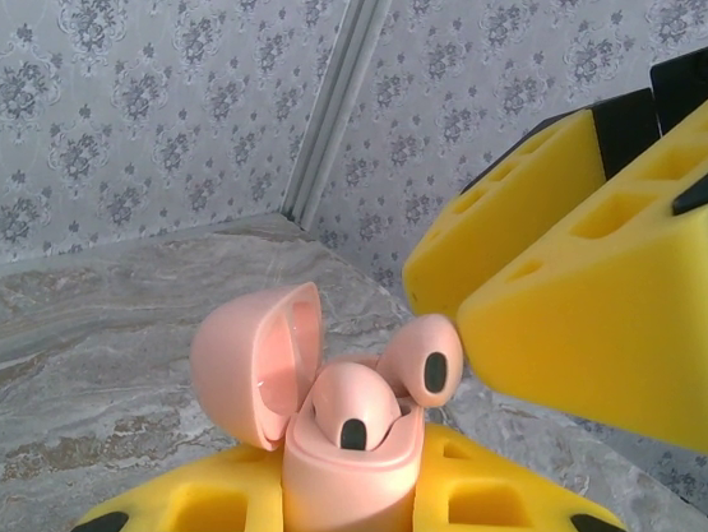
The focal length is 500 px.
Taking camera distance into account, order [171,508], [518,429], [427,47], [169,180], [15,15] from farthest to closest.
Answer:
[427,47]
[169,180]
[518,429]
[15,15]
[171,508]

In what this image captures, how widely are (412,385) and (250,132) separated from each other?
649 millimetres

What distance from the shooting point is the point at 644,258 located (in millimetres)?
62

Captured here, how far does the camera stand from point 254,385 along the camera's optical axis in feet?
0.218

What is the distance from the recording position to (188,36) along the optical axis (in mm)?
524

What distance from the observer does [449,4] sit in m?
0.651

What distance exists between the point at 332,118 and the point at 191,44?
271 millimetres

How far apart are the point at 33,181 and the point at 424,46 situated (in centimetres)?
50.3

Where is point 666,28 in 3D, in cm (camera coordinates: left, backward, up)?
(-32.5, -52.9, 24.7)

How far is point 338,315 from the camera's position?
605 mm

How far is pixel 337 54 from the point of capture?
0.722m

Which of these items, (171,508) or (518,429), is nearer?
(171,508)

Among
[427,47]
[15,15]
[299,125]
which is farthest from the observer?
[299,125]

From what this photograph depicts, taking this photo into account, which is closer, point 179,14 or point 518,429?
point 179,14

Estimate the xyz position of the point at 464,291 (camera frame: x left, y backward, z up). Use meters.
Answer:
(-0.028, -0.126, -0.006)

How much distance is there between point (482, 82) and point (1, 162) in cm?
54.5

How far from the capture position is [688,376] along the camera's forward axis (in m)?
0.064

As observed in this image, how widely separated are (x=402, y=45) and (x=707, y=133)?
2.250 ft

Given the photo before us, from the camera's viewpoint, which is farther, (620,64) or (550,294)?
(620,64)

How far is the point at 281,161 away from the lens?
765mm

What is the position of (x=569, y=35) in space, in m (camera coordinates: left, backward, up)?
(-0.248, -0.584, 0.266)

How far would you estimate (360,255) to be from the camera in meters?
0.809

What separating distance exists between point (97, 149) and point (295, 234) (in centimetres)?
30.5
